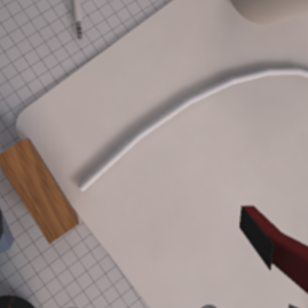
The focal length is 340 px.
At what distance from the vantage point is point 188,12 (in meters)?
0.281

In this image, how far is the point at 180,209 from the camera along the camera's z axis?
0.283m

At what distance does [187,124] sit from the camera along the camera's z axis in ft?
0.928

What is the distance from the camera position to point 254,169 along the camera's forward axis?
0.299m

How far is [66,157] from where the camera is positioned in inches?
10.11

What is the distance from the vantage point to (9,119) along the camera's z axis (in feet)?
0.808
